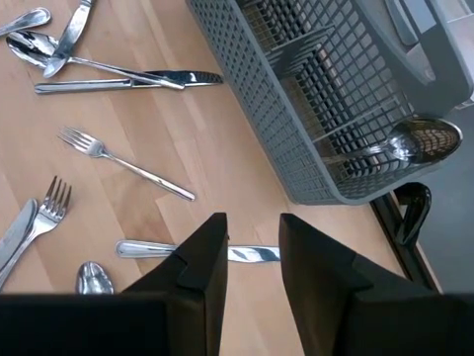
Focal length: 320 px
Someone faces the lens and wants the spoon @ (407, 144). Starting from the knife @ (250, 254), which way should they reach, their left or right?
left

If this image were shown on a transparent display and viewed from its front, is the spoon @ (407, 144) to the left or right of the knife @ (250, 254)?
right

